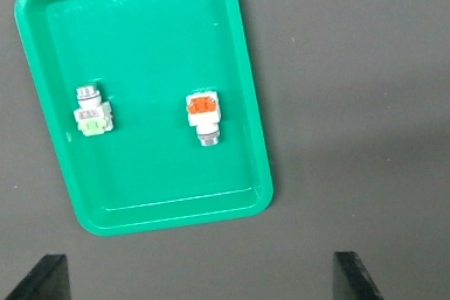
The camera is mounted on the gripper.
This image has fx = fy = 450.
Query: How far left or right of the fingertips is the green tray at pixel (149, 30)?
Result: left: 9.1 cm
Query: Tell me the distance between the camera and the green tray at pixel (149, 30).
Result: 55.5 cm
